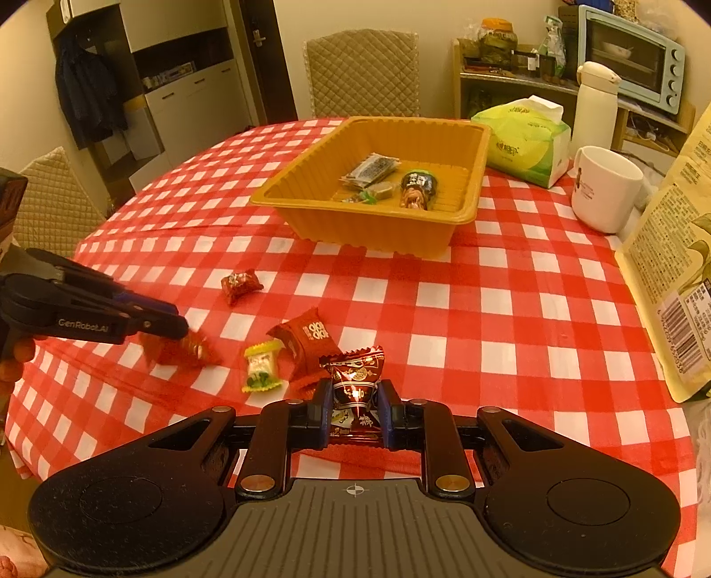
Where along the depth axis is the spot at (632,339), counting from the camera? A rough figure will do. Approx. 22 cm
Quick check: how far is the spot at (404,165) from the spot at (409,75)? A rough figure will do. Approx. 84 cm
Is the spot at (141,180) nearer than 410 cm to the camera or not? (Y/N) Y
